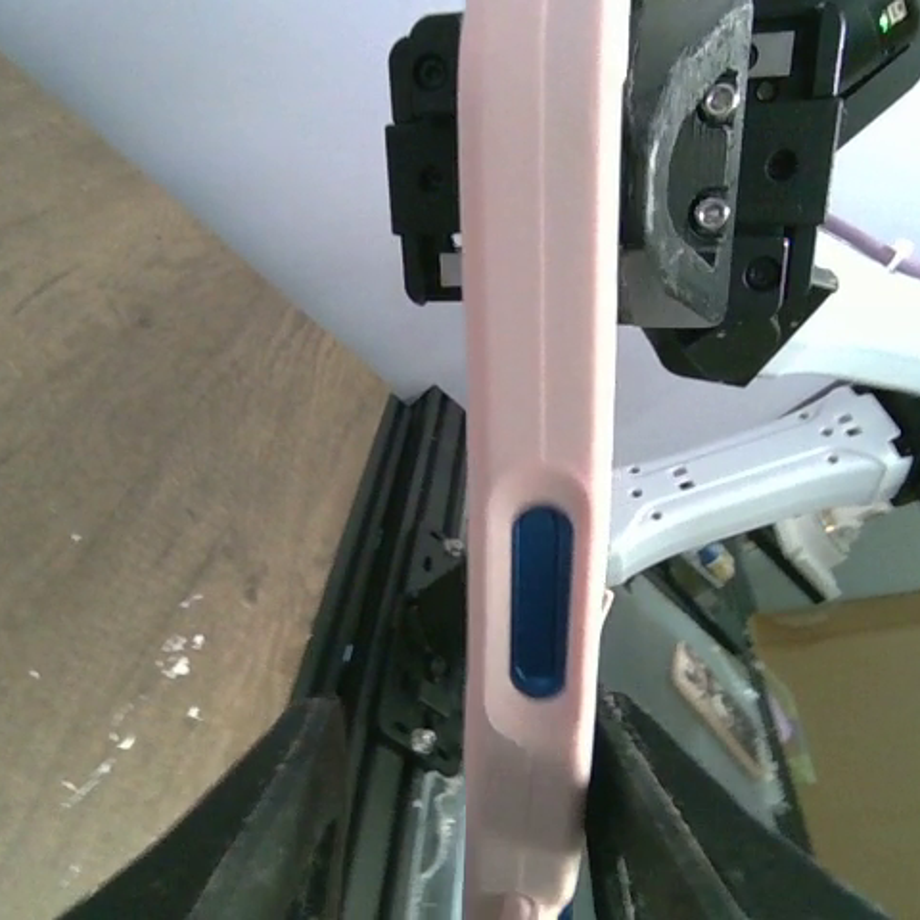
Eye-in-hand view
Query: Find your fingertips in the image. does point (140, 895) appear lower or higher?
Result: Lower
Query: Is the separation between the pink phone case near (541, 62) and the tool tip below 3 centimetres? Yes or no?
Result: No
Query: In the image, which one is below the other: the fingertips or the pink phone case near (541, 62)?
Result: The fingertips
